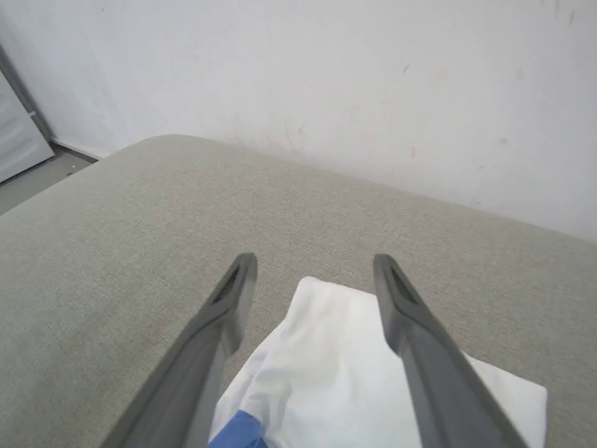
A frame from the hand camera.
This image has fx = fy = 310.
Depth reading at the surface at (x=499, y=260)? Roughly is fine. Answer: 28 cm
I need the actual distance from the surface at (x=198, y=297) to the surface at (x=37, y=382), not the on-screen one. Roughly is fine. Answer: 15 cm
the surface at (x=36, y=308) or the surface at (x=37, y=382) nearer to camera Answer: the surface at (x=37, y=382)
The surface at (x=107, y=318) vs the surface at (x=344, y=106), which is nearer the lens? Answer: the surface at (x=107, y=318)
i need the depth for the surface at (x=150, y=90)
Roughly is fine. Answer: 88 cm
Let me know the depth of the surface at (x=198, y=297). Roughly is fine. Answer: 31 cm
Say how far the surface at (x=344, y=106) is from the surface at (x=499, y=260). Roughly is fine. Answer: 39 cm
